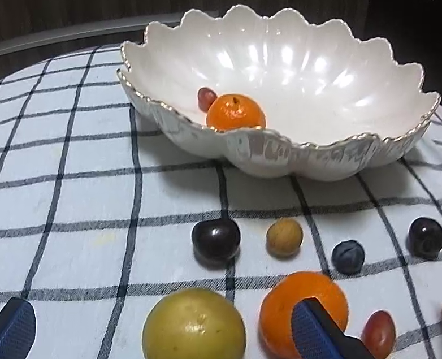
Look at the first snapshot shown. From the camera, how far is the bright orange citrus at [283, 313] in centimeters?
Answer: The camera is 14.8 cm from the bright orange citrus at [283, 313].
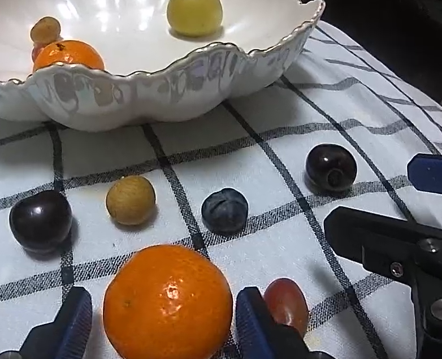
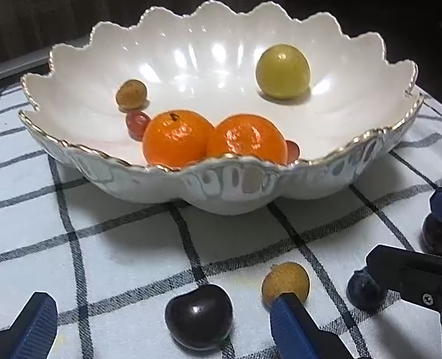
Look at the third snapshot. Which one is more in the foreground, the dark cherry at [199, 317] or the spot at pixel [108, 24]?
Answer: The dark cherry at [199, 317] is nearer.
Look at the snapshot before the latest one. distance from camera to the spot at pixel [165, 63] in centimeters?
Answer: Around 25.0 cm.
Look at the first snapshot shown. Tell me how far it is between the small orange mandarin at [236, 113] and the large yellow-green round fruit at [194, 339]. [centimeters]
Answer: About 17.5 cm.
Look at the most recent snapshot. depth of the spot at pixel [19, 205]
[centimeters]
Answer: About 20.7 cm from the camera.
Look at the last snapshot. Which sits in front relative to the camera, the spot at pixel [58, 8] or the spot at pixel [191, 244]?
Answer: The spot at pixel [191, 244] is the nearer one.
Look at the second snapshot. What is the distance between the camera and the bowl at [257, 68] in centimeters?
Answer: The bowl at [257, 68] sits about 17.3 cm away.
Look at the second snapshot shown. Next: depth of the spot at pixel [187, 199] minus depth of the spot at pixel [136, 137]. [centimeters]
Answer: Depth difference is -2.8 cm.
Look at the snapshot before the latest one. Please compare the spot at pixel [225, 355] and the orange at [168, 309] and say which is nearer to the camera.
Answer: The orange at [168, 309] sits closer.
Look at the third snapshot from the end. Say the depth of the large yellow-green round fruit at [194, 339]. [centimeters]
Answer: 12.9 cm.
